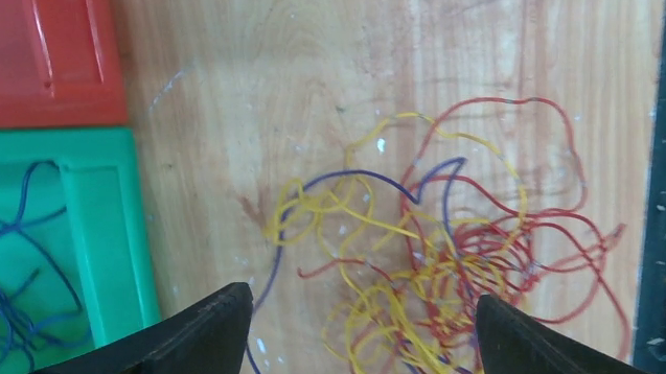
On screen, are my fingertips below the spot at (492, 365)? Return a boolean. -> False.
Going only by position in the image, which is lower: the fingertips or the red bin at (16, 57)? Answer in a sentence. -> The fingertips are lower in the image.
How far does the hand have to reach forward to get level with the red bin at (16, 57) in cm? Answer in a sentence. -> Depth-wise, along the approach, the red bin lies in front of the fingers by 10.5cm.
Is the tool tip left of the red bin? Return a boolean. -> False
